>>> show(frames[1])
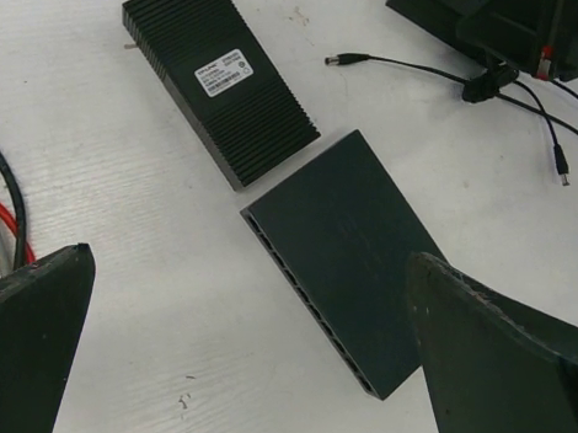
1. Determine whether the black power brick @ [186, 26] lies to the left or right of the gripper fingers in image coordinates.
left
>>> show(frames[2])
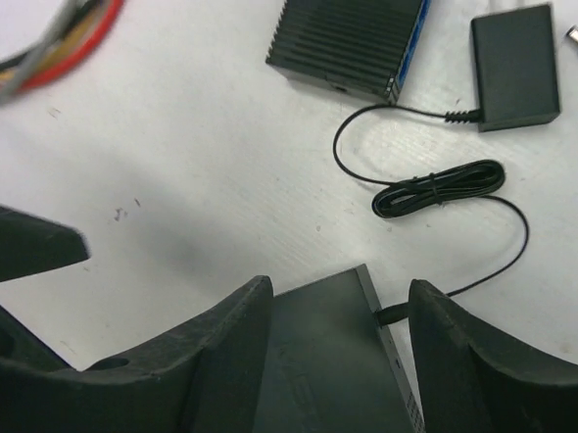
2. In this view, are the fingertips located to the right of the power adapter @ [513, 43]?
no
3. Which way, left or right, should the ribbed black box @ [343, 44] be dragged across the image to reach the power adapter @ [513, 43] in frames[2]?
right
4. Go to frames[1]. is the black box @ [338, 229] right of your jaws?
yes
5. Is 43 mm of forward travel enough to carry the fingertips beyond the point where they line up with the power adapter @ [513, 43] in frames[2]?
no
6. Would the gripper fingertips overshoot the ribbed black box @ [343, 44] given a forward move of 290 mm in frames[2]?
yes
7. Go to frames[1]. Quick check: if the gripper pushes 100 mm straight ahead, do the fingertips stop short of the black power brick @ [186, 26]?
yes
